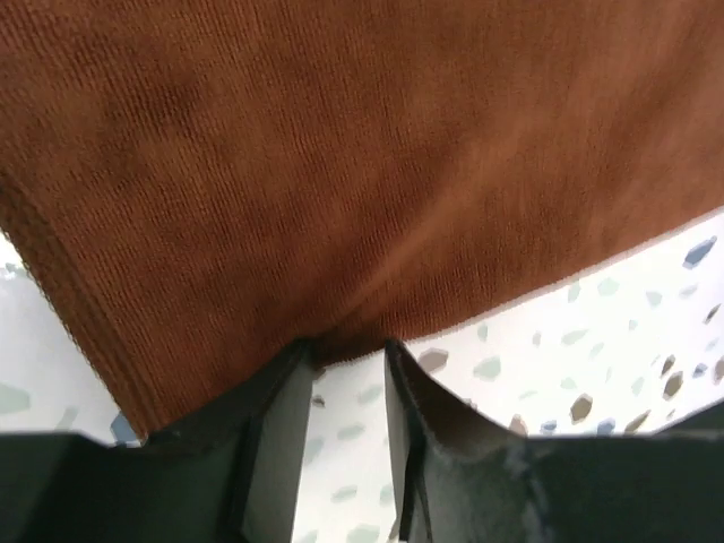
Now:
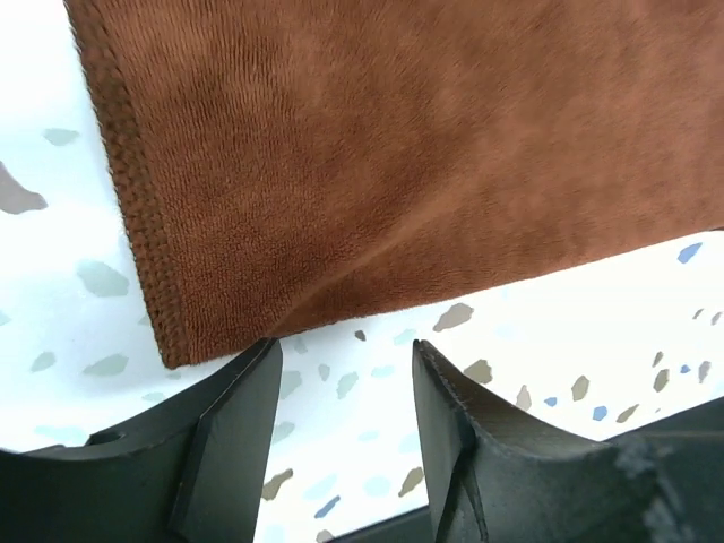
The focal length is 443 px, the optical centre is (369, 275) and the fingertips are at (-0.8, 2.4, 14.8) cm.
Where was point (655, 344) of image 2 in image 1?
[666, 348]
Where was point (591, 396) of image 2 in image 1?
[594, 413]
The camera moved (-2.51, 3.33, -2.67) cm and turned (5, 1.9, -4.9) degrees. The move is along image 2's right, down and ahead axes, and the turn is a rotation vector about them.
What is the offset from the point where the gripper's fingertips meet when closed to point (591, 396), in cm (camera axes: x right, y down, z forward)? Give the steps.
Same point in image 1: (594, 413)
Lens distortion: small
With the camera's turn undone = (594, 413) rotated by (-5, -1.9, 4.9) degrees = (569, 473)
Disparity in y = 473 - 396 = 77 px
Pixels from centre = 473 - 275 = 198 px
Depth = (focal length * move down - pixels from centre * move ahead) / disparity = (443 * 3.33 - 198 * (-2.67)) / 77 = (1475.19 - (-528.66)) / 77 = 2003.85 / 77 = 26.0 cm
Right of the camera = (x - centre x) * depth / focal length = (591 - 369) * 26.0 / 443 = 13.0 cm
Down from the camera = (y - centre y) * depth / focal length = (396 - 275) * 26.0 / 443 = 7.1 cm
Offset = (right, down, depth) - fingertips = (13.0, 7.1, 26.0) - (-0.8, 2.4, 14.8) = (13.8, 4.7, 11.2) cm
Between the fingers? no
